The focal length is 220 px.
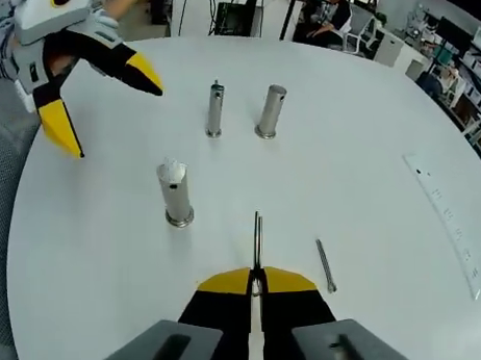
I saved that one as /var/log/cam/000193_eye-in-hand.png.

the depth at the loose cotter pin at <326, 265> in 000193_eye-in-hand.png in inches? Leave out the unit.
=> 7.2
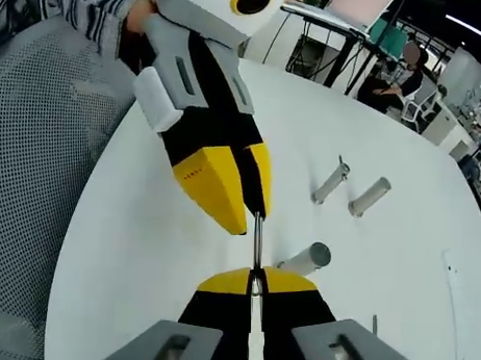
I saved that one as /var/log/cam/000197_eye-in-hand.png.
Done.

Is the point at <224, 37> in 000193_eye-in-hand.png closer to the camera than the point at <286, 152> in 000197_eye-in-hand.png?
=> no
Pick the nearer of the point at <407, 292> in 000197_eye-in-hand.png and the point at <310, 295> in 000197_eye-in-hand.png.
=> point at <310, 295> in 000197_eye-in-hand.png
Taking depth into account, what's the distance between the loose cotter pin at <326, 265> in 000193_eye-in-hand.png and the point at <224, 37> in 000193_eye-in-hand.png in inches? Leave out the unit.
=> 21.7
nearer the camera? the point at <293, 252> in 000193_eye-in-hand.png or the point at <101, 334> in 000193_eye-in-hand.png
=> point at <101, 334> in 000193_eye-in-hand.png
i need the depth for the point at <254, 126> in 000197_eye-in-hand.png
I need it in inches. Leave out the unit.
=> 5.7
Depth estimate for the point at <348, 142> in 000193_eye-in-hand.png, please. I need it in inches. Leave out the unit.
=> 11.6
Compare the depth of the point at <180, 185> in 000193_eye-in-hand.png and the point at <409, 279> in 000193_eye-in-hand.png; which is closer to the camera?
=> point at <180, 185> in 000193_eye-in-hand.png
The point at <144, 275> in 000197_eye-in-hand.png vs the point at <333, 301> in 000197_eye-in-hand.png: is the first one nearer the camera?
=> yes
